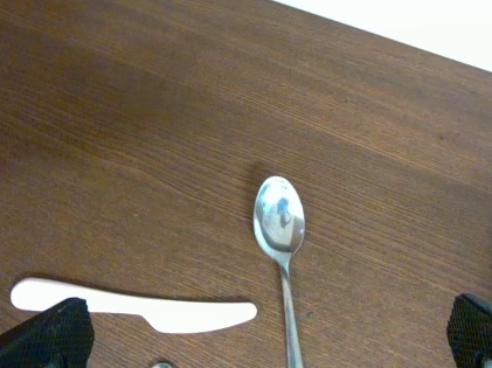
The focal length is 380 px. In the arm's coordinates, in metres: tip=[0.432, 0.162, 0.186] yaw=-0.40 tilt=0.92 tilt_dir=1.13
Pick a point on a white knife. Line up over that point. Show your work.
White knife: at (177, 317)
Spot straight below the gripper: (256, 353)
Error right in the image ≈ -0.058 m
Error up in the image ≈ 0.024 m
Image right, in the arm's axes = (cos(yaw), sin(yaw)) = (cos(-0.40), sin(-0.40)) = (0.921, -0.389)
Image up, in the arm's axes = (-sin(yaw), cos(yaw)) = (0.389, 0.921)
Move = error right × image right + error up × image up = -0.058 × (0.921, -0.389) + 0.024 × (0.389, 0.921) = (-0.044, 0.045) m
Goal = tip + move = (0.432, 0.162) + (-0.044, 0.045) = (0.388, 0.207) m
Distance to move = √((-0.044)² + 0.045²) = 0.063 m
Already lined up (within 0.02 m)? 0.063 ≥ 0.02, so no
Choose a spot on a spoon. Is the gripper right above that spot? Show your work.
Spoon: at (278, 209)
Spot straight below the gripper: (256, 353)
Error right in the image ≈ 0.014 m
Error up in the image ≈ 0.103 m
Image right, in the arm's axes = (cos(yaw), sin(yaw)) = (cos(-0.40), sin(-0.40)) = (0.921, -0.389)
Image up, in the arm's axes = (-sin(yaw), cos(yaw)) = (0.389, 0.921)
Move = error right × image right + error up × image up = 0.014 × (0.921, -0.389) + 0.103 × (0.389, 0.921) = (0.053, 0.089) m
Goal = tip + move = (0.432, 0.162) + (0.053, 0.089) = (0.485, 0.251) m
Distance to move = √(0.053² + 0.089²) = 0.104 m
Lined up (within 0.02 m)? 0.104 ≥ 0.02, so no
